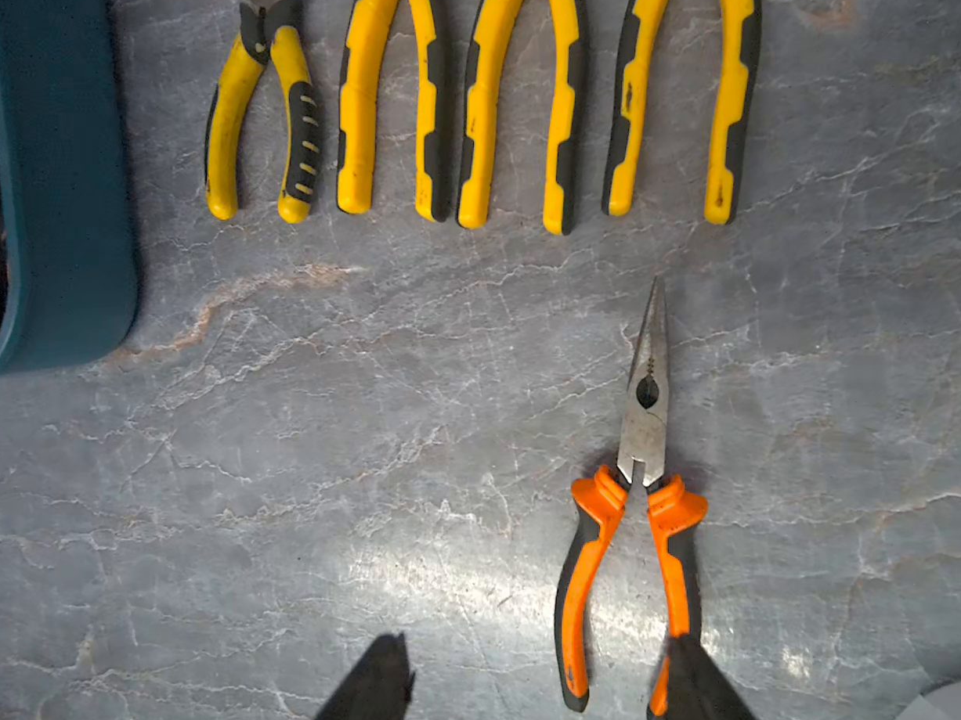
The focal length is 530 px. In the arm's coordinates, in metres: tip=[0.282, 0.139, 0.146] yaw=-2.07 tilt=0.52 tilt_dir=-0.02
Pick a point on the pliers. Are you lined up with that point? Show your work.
Pliers: at (600, 495)
Spot straight below the gripper: (605, 507)
Offset right in the image: about -0.003 m
Offset up in the image: about 0.003 m
Image right, in the arm's axes = (cos(yaw), sin(yaw)) = (cos(-2.07), sin(-2.07)) = (-0.479, -0.878)
Image up, in the arm's axes = (-sin(yaw), cos(yaw)) = (0.878, -0.479)
Move = offset right * image right + offset up * image up = -0.003 * (-0.479, -0.878) + 0.003 * (0.878, -0.479) = (0.004, 0.001) m
Target = tip + move = (0.282, 0.139) + (0.004, 0.001) = (0.286, 0.140) m
Distance to move = sqrt(0.004^2 + 0.001^2) = 0.004 m
Lined up (within 0.02 m)? 0.004 < 0.02, so yes
